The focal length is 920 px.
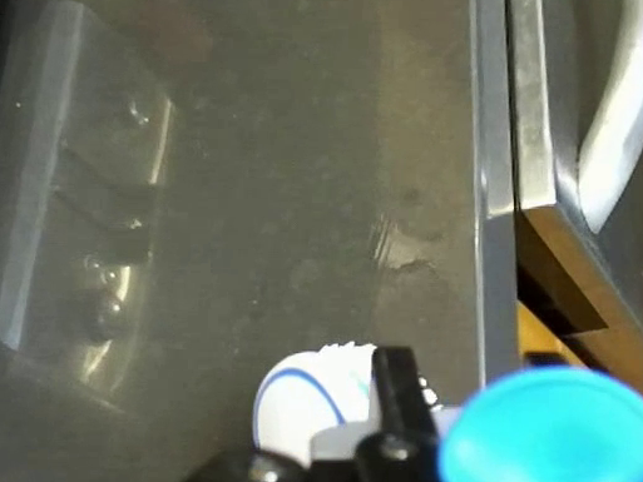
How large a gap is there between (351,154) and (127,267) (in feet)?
0.420

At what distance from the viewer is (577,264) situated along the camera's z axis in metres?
0.429

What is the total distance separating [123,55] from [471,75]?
0.748 ft

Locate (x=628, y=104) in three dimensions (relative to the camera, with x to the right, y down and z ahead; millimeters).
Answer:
(142, -63, 434)

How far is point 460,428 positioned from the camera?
12.3 centimetres

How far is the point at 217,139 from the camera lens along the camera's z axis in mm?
448

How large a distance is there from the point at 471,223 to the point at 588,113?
0.135m

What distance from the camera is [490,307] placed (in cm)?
33.6

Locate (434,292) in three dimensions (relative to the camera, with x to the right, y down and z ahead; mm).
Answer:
(42, 19, 343)

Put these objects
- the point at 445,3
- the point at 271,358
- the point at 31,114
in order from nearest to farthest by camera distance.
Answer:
the point at 271,358, the point at 445,3, the point at 31,114

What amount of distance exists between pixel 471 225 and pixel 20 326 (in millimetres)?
252

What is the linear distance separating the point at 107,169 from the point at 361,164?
163 millimetres

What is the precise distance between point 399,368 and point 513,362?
0.186 meters

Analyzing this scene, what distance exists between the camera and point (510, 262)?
362mm

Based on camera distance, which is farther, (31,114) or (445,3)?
(31,114)

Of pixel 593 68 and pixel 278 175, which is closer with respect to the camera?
pixel 278 175

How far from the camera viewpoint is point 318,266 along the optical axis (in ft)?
1.242

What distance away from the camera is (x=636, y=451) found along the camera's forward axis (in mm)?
117

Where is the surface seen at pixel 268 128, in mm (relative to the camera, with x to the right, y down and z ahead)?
(-25, -52, 432)

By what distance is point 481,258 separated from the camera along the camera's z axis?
34.0 centimetres

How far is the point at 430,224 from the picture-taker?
1.170 ft

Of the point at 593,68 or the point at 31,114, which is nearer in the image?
the point at 593,68

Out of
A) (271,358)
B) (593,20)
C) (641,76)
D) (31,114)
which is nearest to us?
(271,358)
